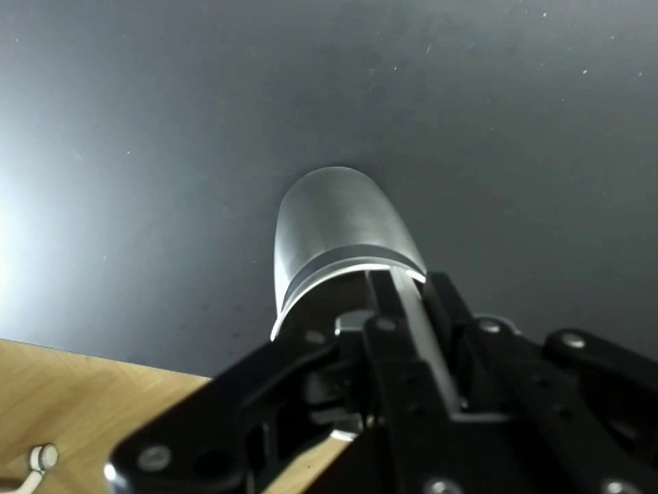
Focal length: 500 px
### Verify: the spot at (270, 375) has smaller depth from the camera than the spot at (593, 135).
Yes.

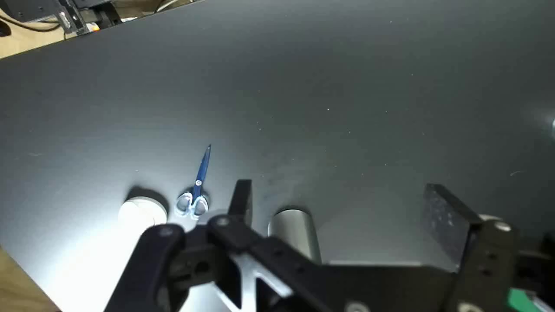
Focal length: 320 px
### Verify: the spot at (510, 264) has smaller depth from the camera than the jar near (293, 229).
Yes.

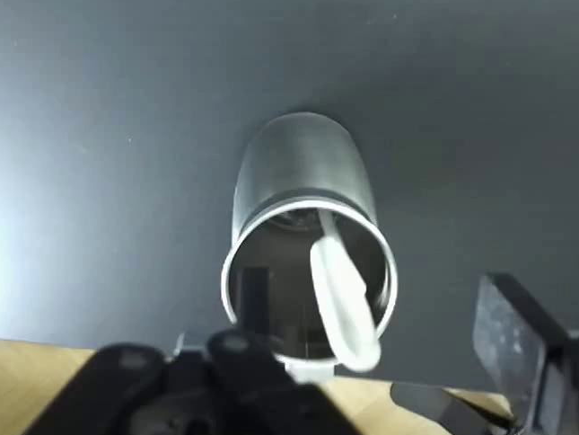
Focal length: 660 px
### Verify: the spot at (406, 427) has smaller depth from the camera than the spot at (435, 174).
No.

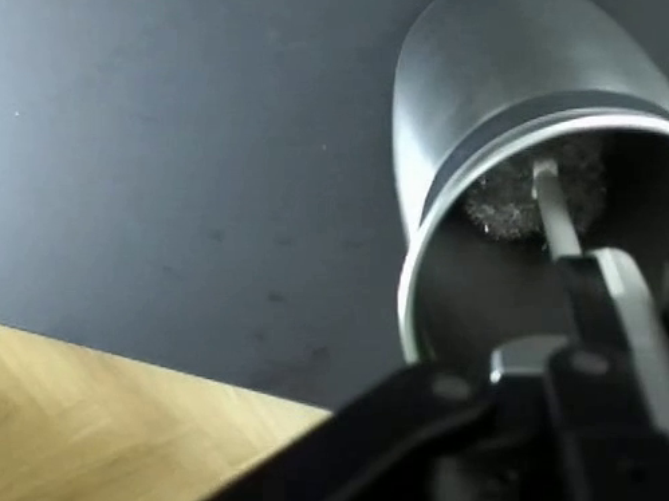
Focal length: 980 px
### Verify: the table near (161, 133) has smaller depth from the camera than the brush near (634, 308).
No.

